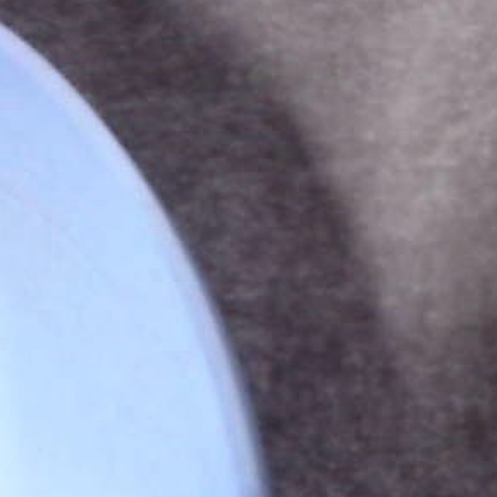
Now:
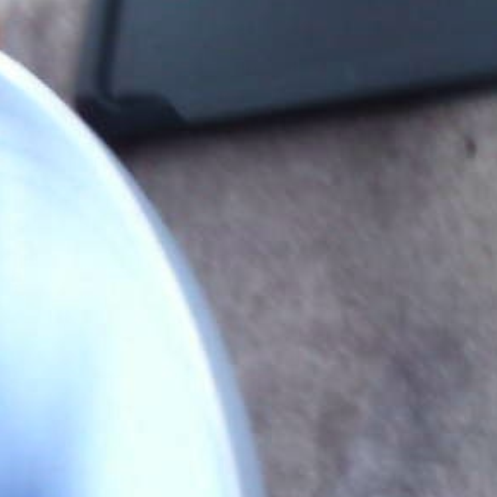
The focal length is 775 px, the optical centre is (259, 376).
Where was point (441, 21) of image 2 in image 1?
out of view
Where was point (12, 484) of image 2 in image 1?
out of view
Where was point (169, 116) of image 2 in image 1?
out of view
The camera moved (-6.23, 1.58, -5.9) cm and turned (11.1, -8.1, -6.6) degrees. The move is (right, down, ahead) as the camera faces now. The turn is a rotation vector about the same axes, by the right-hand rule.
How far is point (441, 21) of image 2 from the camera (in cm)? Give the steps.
Match in image 1: out of view, so can't triangulate
Estimated depth ≈ 21.6 cm
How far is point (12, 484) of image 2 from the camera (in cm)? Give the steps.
Match in image 1: out of view, so can't triangulate
Estimated depth ≈ 16.8 cm
